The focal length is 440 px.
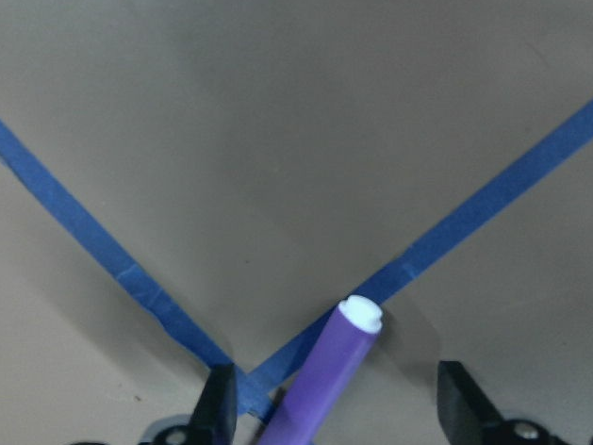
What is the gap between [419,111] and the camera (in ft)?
0.437

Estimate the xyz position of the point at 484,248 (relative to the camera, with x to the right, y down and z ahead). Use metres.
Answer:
(0.061, 0.008, 0.141)

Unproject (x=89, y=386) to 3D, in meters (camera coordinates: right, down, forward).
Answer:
(-0.074, 0.058, 0.156)

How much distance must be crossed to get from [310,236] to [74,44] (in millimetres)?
93

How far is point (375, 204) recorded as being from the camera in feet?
0.457

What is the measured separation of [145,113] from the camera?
0.137 metres

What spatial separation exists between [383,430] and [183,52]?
143 millimetres

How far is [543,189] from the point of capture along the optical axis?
0.448 ft

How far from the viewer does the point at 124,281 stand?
0.484 feet

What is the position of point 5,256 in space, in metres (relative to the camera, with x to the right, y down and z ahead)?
(-0.098, 0.012, 0.148)

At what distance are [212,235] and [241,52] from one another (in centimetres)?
5.8

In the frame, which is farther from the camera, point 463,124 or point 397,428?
point 397,428

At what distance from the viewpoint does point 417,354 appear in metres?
0.149

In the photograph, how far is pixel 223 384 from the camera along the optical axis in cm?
13.5

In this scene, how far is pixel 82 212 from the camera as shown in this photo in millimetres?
144

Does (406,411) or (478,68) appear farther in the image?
(406,411)

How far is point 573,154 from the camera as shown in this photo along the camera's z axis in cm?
13.4

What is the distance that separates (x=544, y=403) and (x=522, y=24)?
12.5 centimetres

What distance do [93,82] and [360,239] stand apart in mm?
97

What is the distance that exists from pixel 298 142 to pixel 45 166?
81mm

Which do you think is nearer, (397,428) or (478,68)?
(478,68)
